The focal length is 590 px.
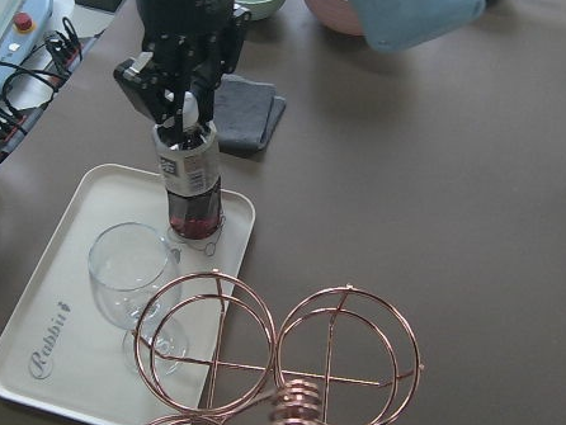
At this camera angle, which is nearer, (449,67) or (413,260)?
(413,260)

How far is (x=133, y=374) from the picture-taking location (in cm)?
57.8

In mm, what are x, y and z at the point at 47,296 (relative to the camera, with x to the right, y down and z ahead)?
(-253, 90, 617)

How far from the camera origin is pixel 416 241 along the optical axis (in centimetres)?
71.1

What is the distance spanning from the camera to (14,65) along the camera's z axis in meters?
0.950

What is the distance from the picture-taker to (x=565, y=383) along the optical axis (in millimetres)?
628

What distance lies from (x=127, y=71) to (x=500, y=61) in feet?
2.131

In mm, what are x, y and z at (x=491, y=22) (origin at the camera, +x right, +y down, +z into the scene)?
(326, -299, 963)

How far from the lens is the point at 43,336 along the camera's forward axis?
589 millimetres

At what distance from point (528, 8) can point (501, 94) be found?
22.3 centimetres

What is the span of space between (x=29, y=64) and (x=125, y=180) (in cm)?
40.4

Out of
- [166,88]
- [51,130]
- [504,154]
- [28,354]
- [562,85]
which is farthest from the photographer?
[562,85]

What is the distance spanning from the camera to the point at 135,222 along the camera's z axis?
63.8 cm

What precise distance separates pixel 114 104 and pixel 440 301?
48.4 centimetres

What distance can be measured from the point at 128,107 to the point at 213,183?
0.857 ft

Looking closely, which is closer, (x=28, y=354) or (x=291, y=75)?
(x=28, y=354)

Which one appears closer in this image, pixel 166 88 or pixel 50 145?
pixel 166 88

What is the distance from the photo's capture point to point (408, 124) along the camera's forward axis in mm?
819

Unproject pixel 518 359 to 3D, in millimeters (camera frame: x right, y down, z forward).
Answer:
(246, 155, 638)

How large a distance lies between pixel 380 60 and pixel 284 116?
0.186 m

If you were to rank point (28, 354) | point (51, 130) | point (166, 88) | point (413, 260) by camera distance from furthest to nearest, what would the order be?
point (51, 130), point (413, 260), point (28, 354), point (166, 88)

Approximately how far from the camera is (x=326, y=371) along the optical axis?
1.952ft

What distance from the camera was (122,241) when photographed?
59.6 centimetres
